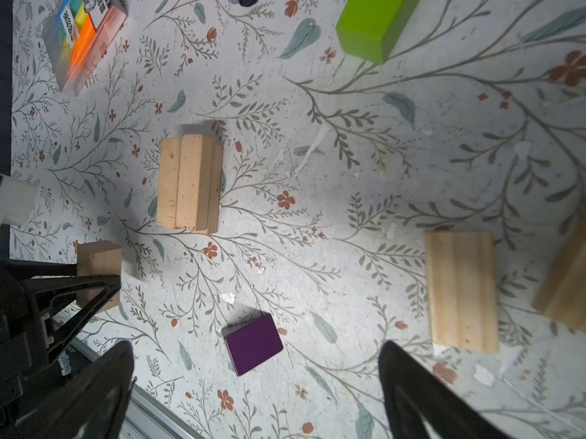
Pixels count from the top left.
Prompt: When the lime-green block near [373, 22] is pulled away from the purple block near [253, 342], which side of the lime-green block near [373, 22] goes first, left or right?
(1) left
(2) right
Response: 2

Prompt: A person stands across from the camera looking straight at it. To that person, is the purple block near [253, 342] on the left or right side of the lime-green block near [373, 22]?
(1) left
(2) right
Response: 2

